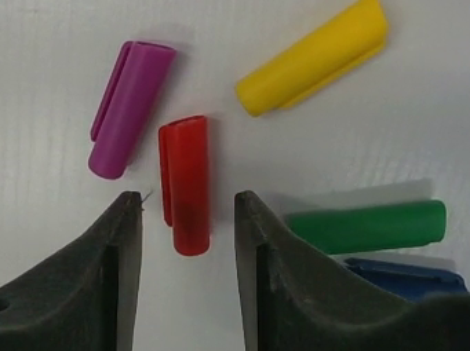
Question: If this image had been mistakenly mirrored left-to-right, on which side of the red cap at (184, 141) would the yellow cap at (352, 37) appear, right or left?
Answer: left

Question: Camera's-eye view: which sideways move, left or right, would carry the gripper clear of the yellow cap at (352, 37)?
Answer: left

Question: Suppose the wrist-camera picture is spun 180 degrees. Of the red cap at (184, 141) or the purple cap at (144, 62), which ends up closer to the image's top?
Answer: the red cap

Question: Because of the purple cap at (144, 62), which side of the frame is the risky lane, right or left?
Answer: left

